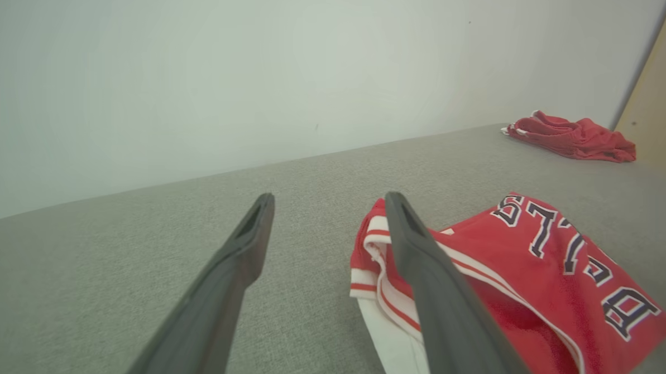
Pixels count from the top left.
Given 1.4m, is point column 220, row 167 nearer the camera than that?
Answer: Yep.
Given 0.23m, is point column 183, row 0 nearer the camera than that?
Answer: Nope.
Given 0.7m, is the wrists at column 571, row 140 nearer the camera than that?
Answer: Yep.
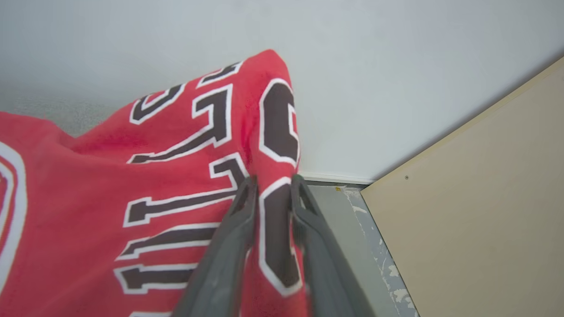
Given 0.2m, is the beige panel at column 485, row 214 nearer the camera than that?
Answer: Nope.
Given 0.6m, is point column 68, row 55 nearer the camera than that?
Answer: Yep.
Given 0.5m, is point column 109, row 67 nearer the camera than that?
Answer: Yep.
